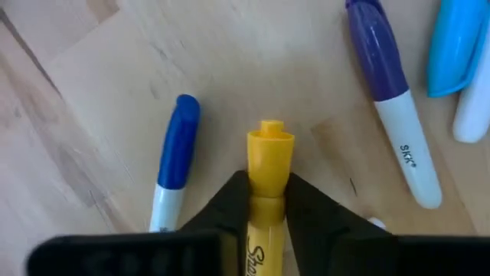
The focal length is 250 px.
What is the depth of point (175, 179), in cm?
9.8
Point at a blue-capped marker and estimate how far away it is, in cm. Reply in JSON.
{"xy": [176, 160], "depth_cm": 9.6}
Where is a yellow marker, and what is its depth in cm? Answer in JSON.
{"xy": [269, 142], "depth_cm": 8.8}
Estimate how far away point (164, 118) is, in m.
0.109
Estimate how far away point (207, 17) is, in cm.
9.9
